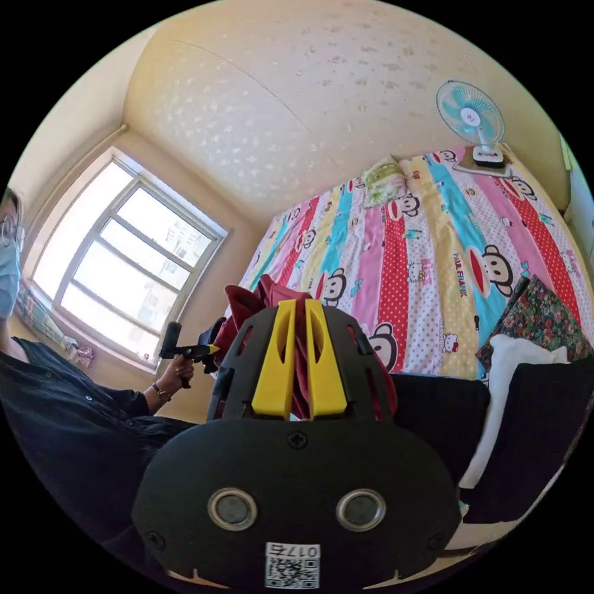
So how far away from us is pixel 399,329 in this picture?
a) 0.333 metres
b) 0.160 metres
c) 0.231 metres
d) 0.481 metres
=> d
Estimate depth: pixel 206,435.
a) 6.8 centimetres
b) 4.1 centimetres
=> b
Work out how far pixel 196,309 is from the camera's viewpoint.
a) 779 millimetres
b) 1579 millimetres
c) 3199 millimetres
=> b
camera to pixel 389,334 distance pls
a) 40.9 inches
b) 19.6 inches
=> b
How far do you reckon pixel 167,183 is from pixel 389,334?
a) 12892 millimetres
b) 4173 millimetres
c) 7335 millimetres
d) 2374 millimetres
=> d
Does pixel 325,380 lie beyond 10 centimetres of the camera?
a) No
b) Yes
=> a
